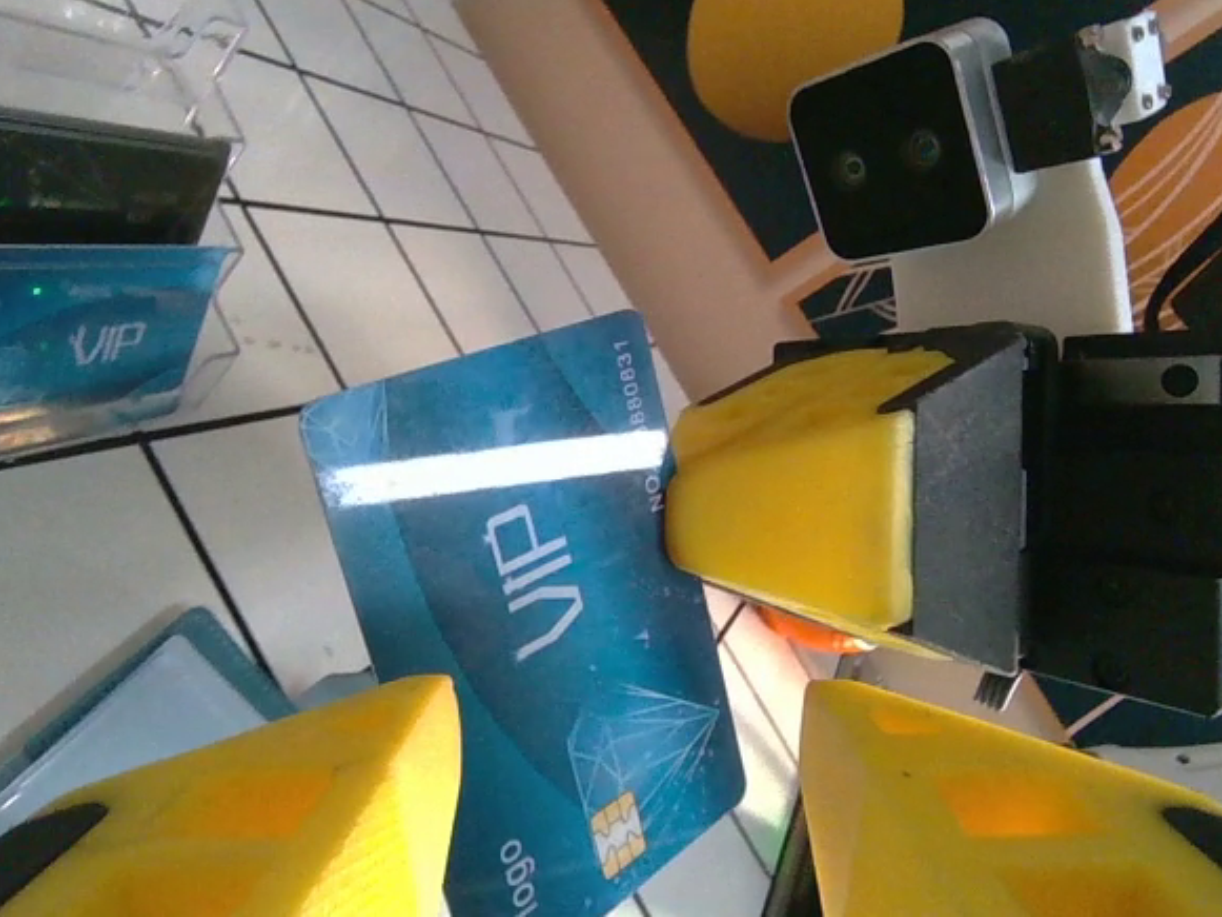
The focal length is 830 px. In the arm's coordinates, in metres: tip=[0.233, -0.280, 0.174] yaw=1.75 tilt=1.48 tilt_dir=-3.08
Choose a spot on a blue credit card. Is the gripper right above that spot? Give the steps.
Blue credit card: at (535, 623)
Spot straight below the gripper: below the image
Gap right in the image: about -0.001 m
Gap up in the image: about 0.021 m
Image right, in the arm's axes = (cos(yaw), sin(yaw)) = (cos(1.75), sin(1.75)) = (-0.178, 0.984)
Image up, in the arm's axes = (-sin(yaw), cos(yaw)) = (-0.984, -0.178)
Move = gap right * image right + gap up * image up = -0.001 * (-0.178, 0.984) + 0.021 * (-0.984, -0.178) = (-0.020, -0.005) m
Target = tip + move = (0.233, -0.280) + (-0.020, -0.005) = (0.213, -0.285) m
Length of the move = sqrt((-0.020)^2 + (-0.005)^2) = 0.021 m
Lined up (within 0.02 m)? 0.021 >= 0.02, so no
